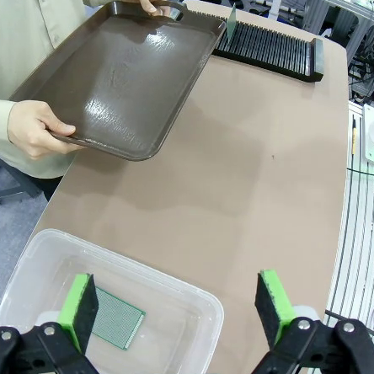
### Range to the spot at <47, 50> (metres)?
about 0.508 m

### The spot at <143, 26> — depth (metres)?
about 0.585 m

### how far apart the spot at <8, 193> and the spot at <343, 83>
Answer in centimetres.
about 162.7 cm

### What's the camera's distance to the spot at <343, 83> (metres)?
about 0.799 m

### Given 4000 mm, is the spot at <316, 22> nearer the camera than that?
yes

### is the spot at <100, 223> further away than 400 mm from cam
yes

